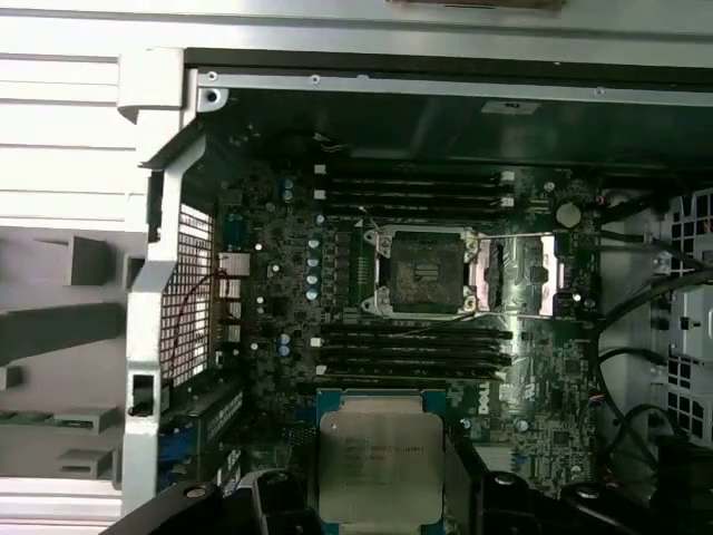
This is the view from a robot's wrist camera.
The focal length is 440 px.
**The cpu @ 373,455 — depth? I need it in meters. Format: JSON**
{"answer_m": 0.151}

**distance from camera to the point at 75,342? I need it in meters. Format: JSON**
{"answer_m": 0.315}

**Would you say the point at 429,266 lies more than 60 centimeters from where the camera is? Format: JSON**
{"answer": false}

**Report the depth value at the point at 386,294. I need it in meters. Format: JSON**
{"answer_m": 0.357}

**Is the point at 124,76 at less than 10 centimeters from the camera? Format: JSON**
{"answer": false}

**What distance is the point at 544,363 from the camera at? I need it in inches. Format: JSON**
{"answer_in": 14.1}

